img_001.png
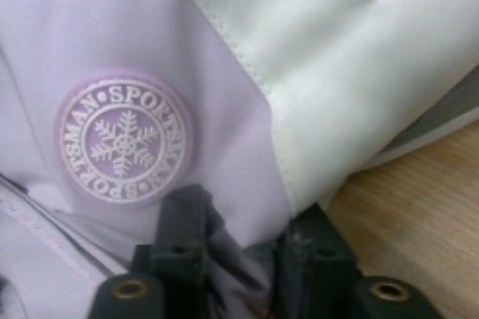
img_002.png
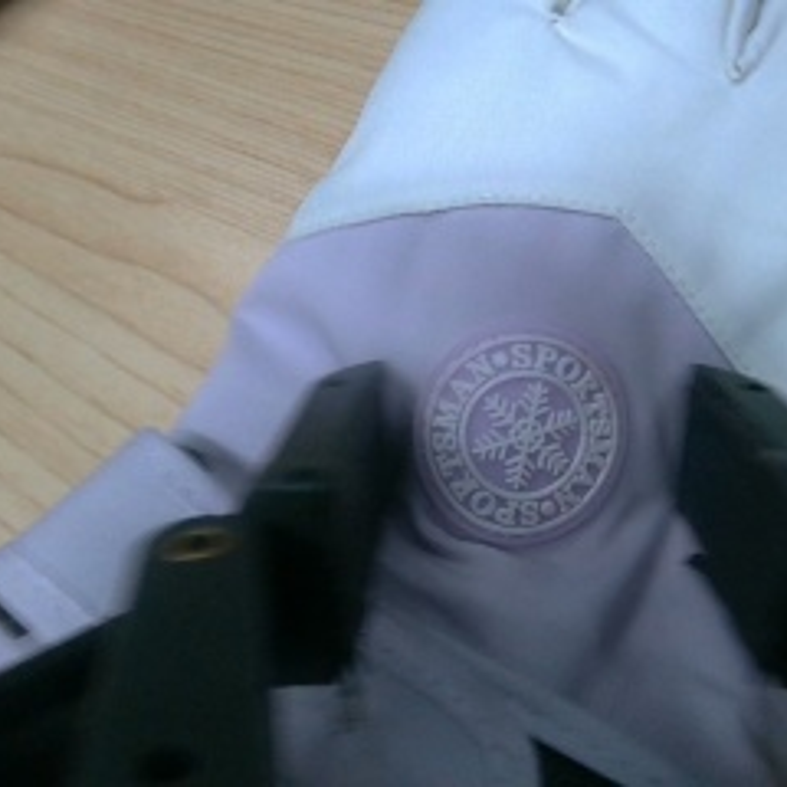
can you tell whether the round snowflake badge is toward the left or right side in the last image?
right
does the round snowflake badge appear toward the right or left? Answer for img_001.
left
